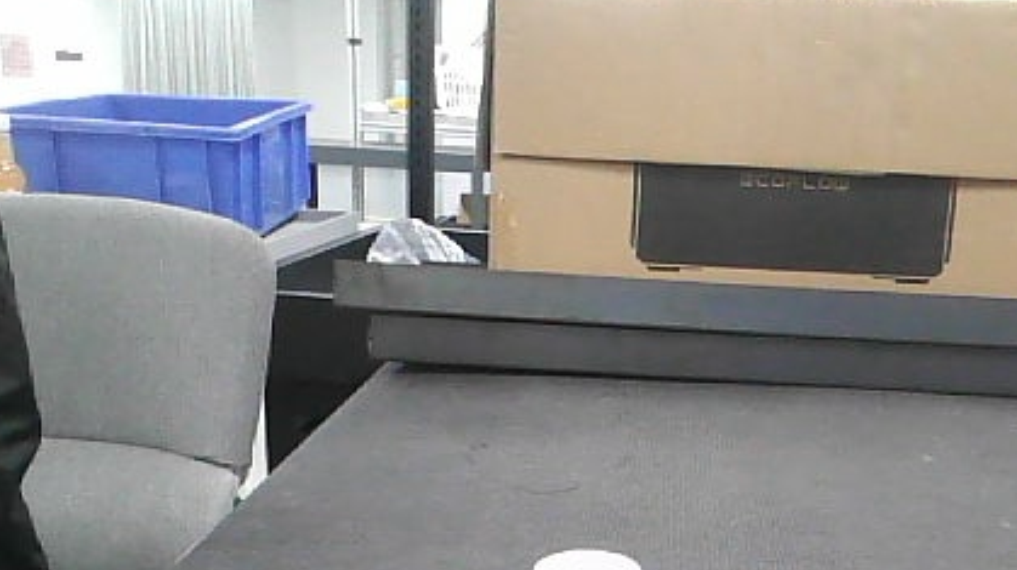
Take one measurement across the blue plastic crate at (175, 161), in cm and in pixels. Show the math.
True size ~ 37.2 cm
Endpoints: (13, 154), (309, 168)
Size in pixels = sqrt((309 - 13)**2 + (168 - 154)**2) = 296 px
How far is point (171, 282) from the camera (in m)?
1.048
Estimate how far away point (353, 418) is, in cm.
83.4
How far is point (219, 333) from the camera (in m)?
1.037
